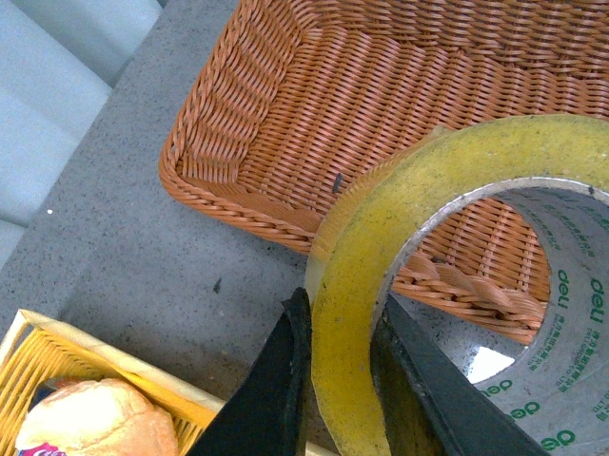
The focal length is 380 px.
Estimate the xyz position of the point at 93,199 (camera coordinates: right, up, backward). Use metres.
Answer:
(-0.197, 0.032, -0.354)

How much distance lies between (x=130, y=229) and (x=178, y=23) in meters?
0.230

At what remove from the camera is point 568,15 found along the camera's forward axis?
25.5 centimetres

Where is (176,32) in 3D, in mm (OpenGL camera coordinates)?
(-134, 211, -396)

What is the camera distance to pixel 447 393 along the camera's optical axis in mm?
65

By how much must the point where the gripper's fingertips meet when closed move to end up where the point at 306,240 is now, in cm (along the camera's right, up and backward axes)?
(-0.9, 1.4, -12.4)

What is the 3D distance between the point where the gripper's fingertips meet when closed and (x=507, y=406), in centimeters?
7.3

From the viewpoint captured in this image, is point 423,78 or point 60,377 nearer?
point 60,377

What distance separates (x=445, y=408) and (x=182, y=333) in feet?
0.872

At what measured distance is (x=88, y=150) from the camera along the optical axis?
0.374 metres

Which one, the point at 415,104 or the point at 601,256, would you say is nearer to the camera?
the point at 601,256

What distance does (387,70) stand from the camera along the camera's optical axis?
31.2 cm

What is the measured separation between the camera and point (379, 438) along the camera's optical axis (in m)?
0.090

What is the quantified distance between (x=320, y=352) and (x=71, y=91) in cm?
38.4

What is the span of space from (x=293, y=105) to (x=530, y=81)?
18.3 cm

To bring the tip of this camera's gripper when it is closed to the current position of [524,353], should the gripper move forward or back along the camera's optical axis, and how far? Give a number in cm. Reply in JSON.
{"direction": "forward", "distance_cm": 3.9}

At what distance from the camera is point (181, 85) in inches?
14.64

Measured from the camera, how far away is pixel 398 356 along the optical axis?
7.6 centimetres

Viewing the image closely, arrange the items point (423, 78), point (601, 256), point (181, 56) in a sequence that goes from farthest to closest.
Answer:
point (181, 56)
point (423, 78)
point (601, 256)

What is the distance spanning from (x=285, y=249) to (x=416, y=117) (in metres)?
0.145

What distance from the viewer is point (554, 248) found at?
5.28 inches

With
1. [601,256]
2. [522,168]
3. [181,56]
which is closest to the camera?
[522,168]

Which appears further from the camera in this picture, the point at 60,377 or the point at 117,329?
the point at 117,329

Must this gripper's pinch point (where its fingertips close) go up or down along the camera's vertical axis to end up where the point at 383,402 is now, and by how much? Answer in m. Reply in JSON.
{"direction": "down", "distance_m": 0.020}

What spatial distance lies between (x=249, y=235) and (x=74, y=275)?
0.165 meters

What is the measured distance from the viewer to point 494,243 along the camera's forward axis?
0.254 m

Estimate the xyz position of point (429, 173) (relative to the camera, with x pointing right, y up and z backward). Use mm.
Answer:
(28, 14, -85)
